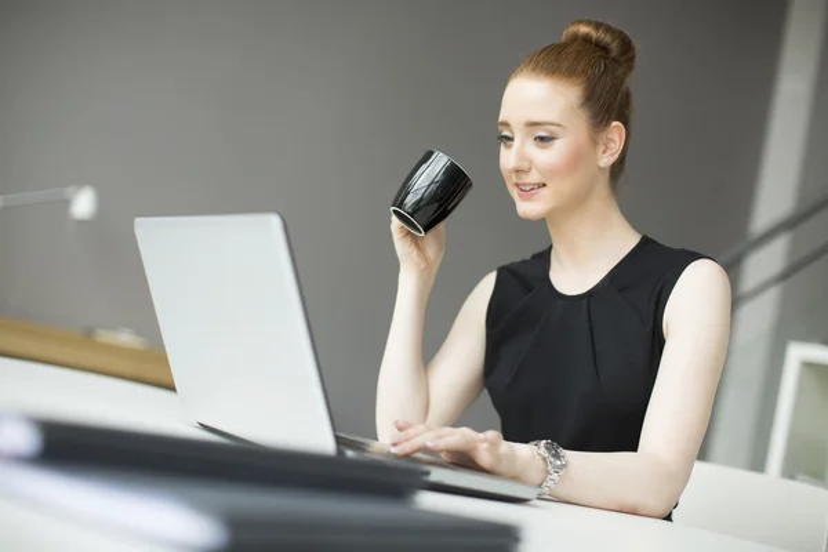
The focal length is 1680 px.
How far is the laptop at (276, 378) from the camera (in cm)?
146.0
